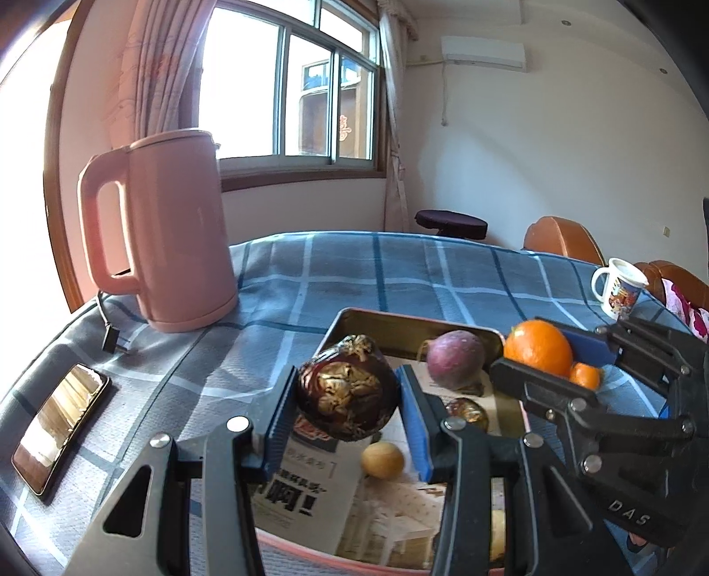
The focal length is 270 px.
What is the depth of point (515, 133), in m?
1.665
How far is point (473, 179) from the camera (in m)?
2.071
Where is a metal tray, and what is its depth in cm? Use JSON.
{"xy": [377, 316], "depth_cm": 24.0}
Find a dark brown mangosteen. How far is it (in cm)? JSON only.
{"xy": [348, 391], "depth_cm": 9.6}
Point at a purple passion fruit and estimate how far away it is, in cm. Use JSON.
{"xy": [456, 359], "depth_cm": 19.0}
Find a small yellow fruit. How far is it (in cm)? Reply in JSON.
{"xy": [382, 460], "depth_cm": 13.7}
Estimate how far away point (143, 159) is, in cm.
18.6
